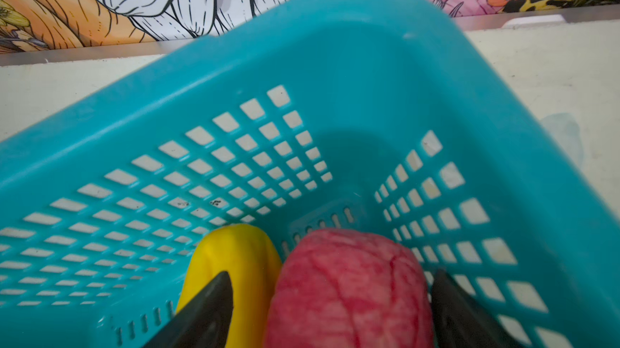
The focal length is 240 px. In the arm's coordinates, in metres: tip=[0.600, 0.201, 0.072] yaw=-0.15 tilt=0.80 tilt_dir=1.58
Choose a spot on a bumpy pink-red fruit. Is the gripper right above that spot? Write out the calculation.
Bumpy pink-red fruit: pixel (349, 298)
Going straight down, the gripper lands at: (328, 284)
Error right in the picture: about 0.009 m
Error up in the picture: about -0.002 m
Picture right, in the arm's axes = (cos(yaw), sin(yaw)) = (cos(-0.15), sin(-0.15)) = (0.989, -0.149)
Picture up, in the arm's axes = (-sin(yaw), cos(yaw)) = (0.149, 0.989)
Move = error right * picture right + error up * picture up = 0.009 * (0.989, -0.149) + (-0.002) * (0.149, 0.989) = (0.009, -0.003) m
New position = tip + move = (0.600, 0.201) + (0.009, -0.003) = (0.609, 0.198) m
Length of the move = sqrt(0.009^2 + (-0.003)^2) = 0.009 m
Lined up (within 0.02 m)? 0.009 < 0.02, so yes
